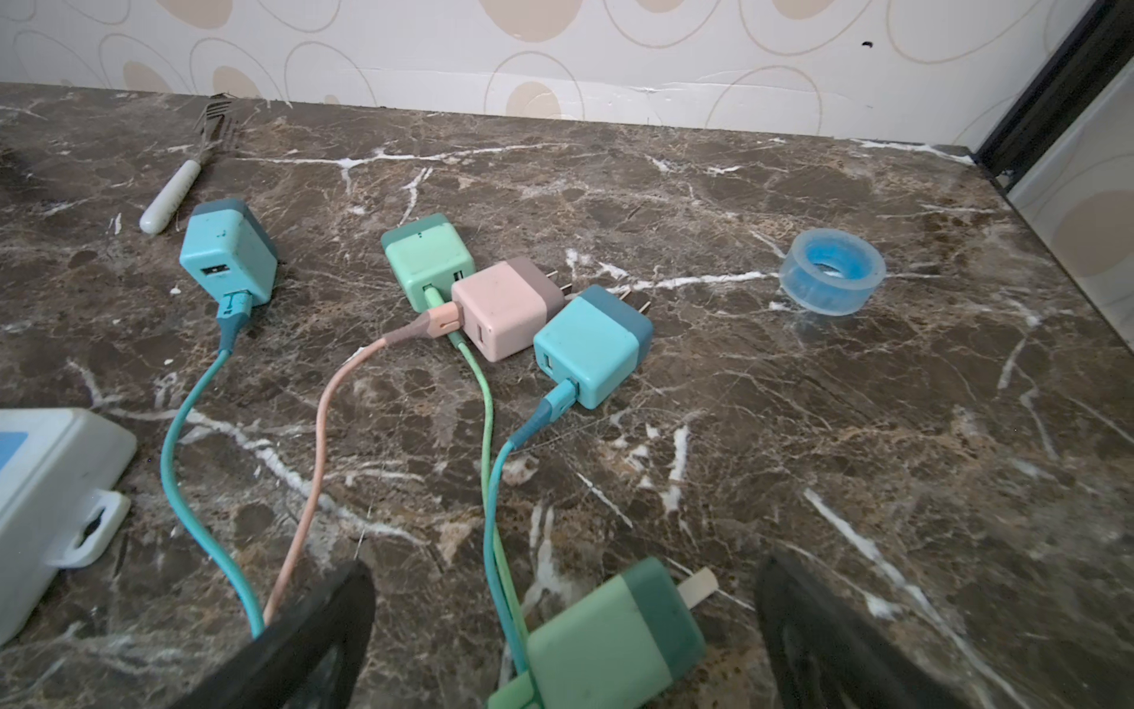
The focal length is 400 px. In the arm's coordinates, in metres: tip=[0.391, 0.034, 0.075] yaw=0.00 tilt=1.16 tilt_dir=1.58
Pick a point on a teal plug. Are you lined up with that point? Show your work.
Teal plug: at (592, 345)
Where the gripper would land if lowered vertically: (564, 603)
Gap right in the picture ≈ 0.013 m
Gap up in the picture ≈ 0.097 m
Picture right, in the arm's axes = (cos(yaw), sin(yaw)) = (cos(0.00), sin(0.00)) = (1.000, 0.000)
Picture up, in the arm's axes = (-sin(yaw), cos(yaw)) = (0.000, 1.000)
Move = gap right × picture right + gap up × picture up = 0.013 × (1.000, 0.000) + 0.097 × (0.000, 1.000) = (0.013, 0.097) m
Target = tip + move = (0.391, 0.034) + (0.013, 0.097) = (0.404, 0.131) m
Length of the move = √(0.013² + 0.097²) = 0.098 m
Lined up (within 0.02 m)? 0.098 ≥ 0.02, so no
